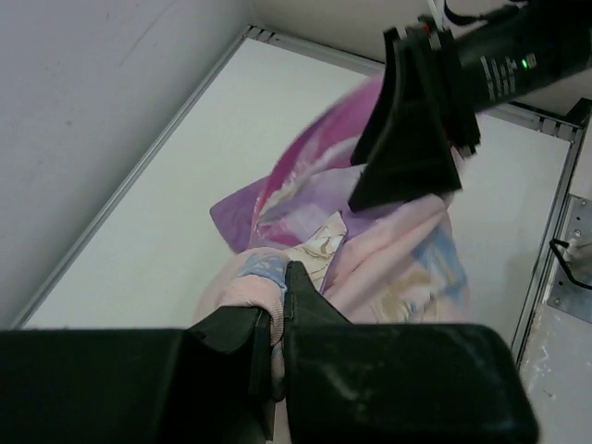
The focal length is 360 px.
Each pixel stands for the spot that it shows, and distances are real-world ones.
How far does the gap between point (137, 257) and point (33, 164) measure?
212 mm

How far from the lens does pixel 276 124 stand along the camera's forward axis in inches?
28.11

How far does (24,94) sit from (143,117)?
217mm

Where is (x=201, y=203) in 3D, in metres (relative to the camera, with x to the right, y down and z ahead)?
(-0.179, -0.042, 0.664)

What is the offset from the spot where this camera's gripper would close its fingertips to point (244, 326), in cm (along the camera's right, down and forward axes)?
(-0.6, 0.6, -6.9)

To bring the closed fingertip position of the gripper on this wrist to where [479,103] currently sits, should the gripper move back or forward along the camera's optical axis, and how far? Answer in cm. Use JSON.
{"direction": "forward", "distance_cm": 7.6}

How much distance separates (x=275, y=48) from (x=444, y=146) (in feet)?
2.24

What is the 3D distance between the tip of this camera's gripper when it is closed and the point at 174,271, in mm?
516

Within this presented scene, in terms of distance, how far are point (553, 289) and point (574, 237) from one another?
9.5 centimetres

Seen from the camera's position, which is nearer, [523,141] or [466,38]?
[466,38]

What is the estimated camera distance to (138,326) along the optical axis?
0.59m

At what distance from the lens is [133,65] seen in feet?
2.04

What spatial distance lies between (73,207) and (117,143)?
0.450ft

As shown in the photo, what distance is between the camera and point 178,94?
743 millimetres

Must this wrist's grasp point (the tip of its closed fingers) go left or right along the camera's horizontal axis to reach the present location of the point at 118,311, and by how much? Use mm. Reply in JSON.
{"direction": "left", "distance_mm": 296}

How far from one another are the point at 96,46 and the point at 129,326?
445 mm

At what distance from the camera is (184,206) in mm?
665

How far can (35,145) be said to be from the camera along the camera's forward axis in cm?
52.9

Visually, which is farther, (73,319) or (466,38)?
(73,319)

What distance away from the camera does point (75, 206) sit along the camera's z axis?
0.63 meters

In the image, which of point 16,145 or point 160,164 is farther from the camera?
point 160,164

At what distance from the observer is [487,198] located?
0.60m

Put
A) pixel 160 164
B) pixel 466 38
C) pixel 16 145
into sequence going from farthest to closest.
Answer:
pixel 160 164, pixel 16 145, pixel 466 38

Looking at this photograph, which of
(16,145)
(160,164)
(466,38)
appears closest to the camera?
(466,38)

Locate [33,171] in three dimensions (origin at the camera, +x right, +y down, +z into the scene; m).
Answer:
(-0.402, -0.084, 0.542)

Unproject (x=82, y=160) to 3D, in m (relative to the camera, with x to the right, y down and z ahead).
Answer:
(-0.366, -0.113, 0.608)

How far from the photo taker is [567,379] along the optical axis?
483 millimetres
